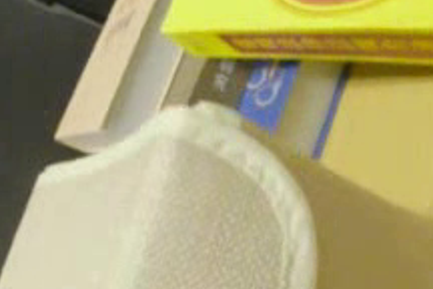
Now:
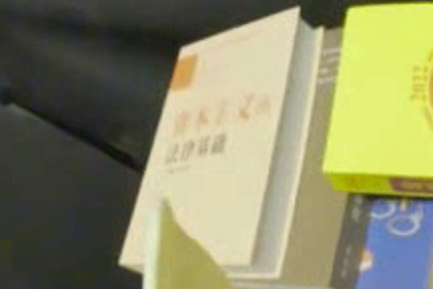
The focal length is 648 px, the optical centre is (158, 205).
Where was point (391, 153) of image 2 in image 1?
[220, 9]
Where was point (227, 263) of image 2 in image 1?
[94, 133]
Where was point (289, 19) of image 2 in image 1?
out of view
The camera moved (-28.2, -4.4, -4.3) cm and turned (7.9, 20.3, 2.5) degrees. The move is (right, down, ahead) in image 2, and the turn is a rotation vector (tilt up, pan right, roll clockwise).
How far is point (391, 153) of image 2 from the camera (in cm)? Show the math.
Match in image 1: (220, 9)
Lens distortion: too large to triangulate
Estimated depth ≈ 45.2 cm
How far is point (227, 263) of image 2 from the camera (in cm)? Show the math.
Match in image 1: (94, 133)
Lens distortion: too large to triangulate
Estimated depth ≈ 50.9 cm
